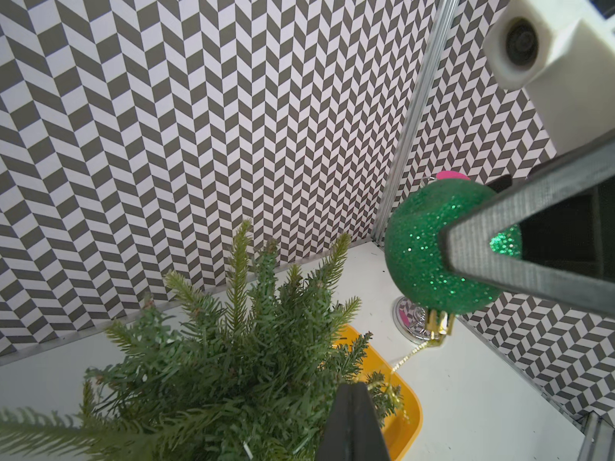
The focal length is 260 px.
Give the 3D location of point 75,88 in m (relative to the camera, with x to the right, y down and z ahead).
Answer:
(-0.291, -0.167, 0.367)

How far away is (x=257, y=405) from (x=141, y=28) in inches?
17.27

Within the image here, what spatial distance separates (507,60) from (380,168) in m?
0.631

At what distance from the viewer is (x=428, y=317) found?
0.360 ft

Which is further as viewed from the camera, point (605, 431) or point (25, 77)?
point (605, 431)

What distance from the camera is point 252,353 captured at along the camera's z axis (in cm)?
16.6

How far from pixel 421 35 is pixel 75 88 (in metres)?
0.639

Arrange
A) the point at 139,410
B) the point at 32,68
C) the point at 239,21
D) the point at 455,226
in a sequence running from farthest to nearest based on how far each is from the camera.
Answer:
the point at 239,21 → the point at 32,68 → the point at 139,410 → the point at 455,226

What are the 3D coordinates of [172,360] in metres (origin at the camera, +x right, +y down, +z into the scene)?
(-0.073, 0.068, 0.147)

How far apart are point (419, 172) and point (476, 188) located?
689 millimetres

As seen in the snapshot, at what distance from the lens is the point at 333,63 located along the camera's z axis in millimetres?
512

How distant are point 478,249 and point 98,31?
1.539 ft

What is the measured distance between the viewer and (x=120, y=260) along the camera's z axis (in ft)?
1.661

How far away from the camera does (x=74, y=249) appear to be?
0.462m

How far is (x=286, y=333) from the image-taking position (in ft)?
0.554

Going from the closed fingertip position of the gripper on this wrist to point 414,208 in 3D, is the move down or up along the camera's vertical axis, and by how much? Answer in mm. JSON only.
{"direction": "up", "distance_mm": 63}

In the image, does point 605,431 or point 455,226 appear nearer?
point 455,226

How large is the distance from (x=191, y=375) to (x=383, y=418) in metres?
0.129

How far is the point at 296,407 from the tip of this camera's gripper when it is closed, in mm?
63

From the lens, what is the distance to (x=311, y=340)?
16.0 centimetres

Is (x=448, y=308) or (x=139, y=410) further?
(x=139, y=410)

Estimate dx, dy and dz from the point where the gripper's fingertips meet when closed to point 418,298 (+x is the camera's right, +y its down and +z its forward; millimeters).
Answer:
(37, -27, 11)

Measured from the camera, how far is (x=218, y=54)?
41.7cm

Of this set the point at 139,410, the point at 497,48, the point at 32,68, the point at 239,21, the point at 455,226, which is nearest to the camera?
the point at 455,226

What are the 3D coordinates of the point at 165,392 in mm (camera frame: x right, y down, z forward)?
(-85, 92, 161)

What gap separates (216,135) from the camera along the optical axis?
1.569ft

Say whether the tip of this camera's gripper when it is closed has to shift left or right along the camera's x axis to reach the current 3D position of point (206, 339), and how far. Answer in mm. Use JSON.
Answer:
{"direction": "left", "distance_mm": 69}
